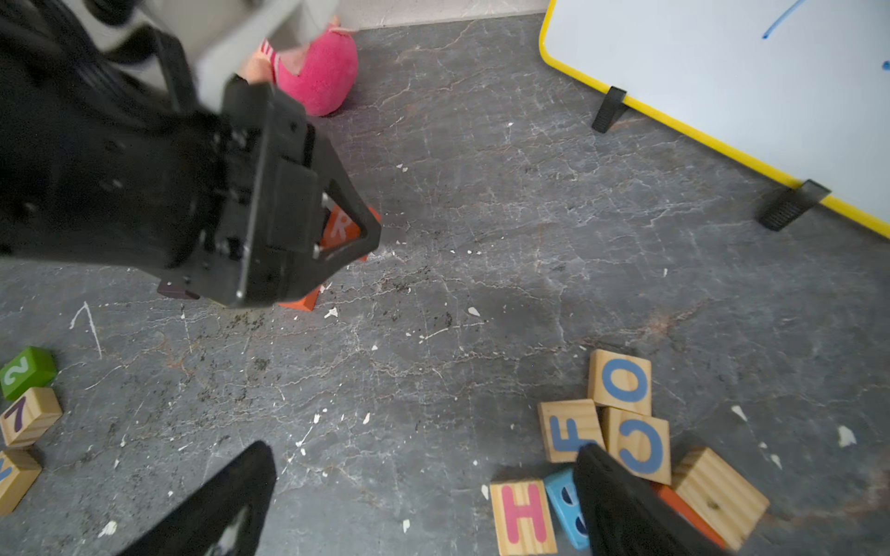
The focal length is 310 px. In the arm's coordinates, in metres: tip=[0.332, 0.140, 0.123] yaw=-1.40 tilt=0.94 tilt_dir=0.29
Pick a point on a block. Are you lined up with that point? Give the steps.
Block: at (721, 496)
Going straight down, the gripper lands at: (459, 451)
Error right in the image ≈ 0.131 m
Error up in the image ≈ -0.017 m
Image right, in the arm's axes = (cos(yaw), sin(yaw)) = (cos(-1.40), sin(-1.40)) = (0.170, -0.985)
Image up, in the arm's axes = (-sin(yaw), cos(yaw)) = (0.985, 0.170)
Move = error right * image right + error up * image up = 0.131 * (0.170, -0.985) + (-0.017) * (0.985, 0.170) = (0.006, -0.132) m
New position = tip + move = (0.332, 0.140) + (0.006, -0.132) = (0.338, 0.008) m
Length of the move = sqrt(0.006^2 + (-0.132)^2) = 0.132 m
Lined up (within 0.02 m)? 0.132 >= 0.02, so no
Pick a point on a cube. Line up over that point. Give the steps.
Cube: at (619, 387)
Going straight down, the gripper lands at: (459, 451)
Error right in the image ≈ 0.096 m
Error up in the image ≈ 0.032 m
Image right, in the arm's axes = (cos(yaw), sin(yaw)) = (cos(-1.40), sin(-1.40)) = (0.170, -0.985)
Image up, in the arm's axes = (-sin(yaw), cos(yaw)) = (0.985, 0.170)
Move = error right * image right + error up * image up = 0.096 * (0.170, -0.985) + 0.032 * (0.985, 0.170) = (0.048, -0.089) m
New position = tip + move = (0.332, 0.140) + (0.048, -0.089) = (0.380, 0.051) m
Length of the move = sqrt(0.048^2 + (-0.089)^2) = 0.101 m
Lined up before moving (within 0.02 m)? 0.101 >= 0.02, so no
